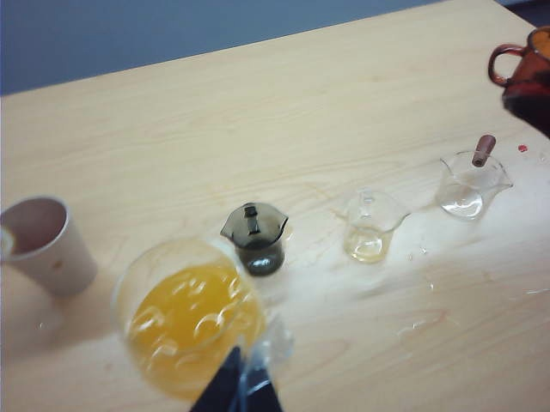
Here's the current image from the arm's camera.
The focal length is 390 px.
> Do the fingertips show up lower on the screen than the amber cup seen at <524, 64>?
yep
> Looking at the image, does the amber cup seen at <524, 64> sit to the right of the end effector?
yep
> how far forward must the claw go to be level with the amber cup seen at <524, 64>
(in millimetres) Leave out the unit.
279
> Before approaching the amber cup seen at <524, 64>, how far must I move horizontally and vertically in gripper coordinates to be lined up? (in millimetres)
right 208, up 25
